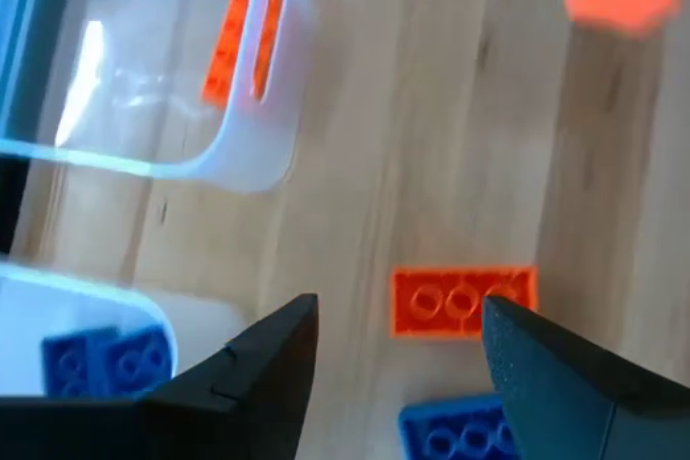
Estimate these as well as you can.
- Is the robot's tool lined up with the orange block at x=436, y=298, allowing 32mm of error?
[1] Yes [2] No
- 2
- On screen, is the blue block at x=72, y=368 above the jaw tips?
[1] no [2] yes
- 1
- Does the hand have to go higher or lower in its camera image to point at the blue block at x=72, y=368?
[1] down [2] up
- 1
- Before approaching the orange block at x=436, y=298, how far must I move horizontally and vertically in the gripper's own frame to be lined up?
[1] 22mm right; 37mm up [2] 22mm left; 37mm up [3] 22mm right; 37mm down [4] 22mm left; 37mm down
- 3
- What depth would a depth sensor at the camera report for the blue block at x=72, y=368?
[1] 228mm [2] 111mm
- 1
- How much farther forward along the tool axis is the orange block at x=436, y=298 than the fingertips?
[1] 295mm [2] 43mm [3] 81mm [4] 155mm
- 3
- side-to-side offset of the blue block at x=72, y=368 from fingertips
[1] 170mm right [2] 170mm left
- 2
